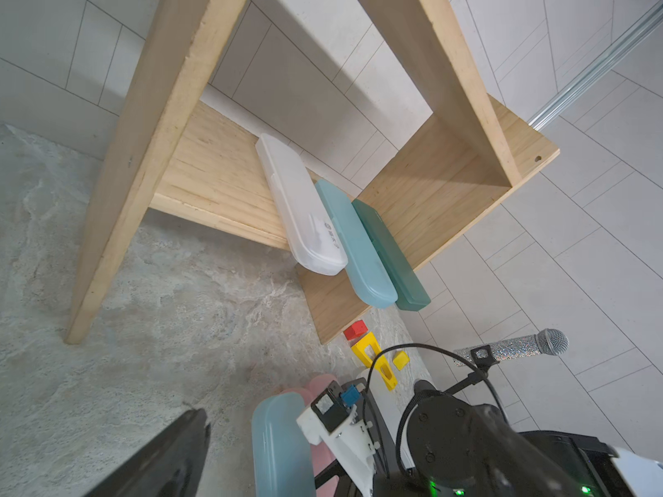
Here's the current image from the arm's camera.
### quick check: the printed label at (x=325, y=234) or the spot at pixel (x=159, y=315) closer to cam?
printed label at (x=325, y=234)

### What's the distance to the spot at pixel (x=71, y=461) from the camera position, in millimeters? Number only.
240

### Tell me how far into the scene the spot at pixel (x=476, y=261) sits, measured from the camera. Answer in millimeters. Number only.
814

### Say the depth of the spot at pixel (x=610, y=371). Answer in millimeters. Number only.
592

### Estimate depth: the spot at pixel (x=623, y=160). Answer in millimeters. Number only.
650

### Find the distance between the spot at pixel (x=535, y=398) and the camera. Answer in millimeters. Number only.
666

